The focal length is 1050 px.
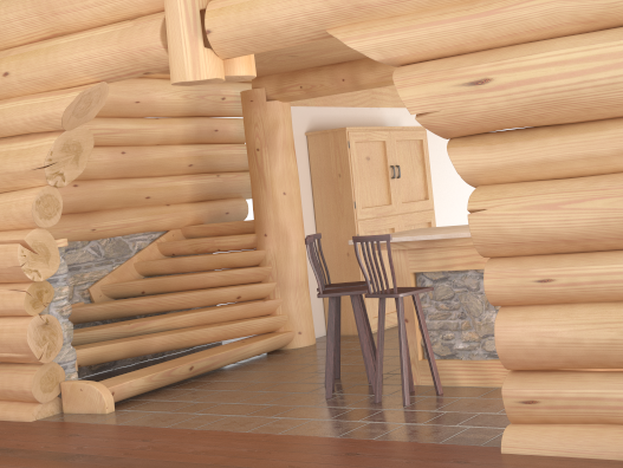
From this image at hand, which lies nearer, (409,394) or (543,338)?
(543,338)

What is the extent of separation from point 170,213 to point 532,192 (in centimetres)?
669

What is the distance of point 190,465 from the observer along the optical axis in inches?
276

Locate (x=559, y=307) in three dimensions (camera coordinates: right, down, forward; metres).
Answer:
(1.49, 0.44, 6.22)

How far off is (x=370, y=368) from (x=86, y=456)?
7.76ft

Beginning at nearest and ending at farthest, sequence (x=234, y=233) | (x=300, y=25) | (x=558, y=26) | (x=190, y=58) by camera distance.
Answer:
(x=558, y=26) < (x=300, y=25) < (x=190, y=58) < (x=234, y=233)

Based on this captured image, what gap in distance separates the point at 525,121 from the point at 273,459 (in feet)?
8.89

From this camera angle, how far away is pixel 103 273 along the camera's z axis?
37.9 feet

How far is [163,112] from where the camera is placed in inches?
482

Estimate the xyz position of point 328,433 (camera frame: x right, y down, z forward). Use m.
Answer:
(0.12, 1.40, 7.45)

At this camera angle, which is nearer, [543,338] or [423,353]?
[543,338]

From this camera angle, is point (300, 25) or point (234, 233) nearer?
point (300, 25)

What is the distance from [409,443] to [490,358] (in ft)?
5.89

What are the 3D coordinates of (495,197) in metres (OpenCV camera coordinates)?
(1.13, -0.22, 6.35)

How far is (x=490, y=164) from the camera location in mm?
6434

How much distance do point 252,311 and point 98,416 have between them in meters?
2.82

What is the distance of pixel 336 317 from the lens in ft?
29.2

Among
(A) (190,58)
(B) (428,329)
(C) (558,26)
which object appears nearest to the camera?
(C) (558,26)

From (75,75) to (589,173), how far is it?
4.42 m

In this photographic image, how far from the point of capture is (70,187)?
11.1 meters

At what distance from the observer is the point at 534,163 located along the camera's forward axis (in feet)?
20.5

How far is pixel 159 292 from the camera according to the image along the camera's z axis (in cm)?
1164

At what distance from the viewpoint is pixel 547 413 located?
247 inches
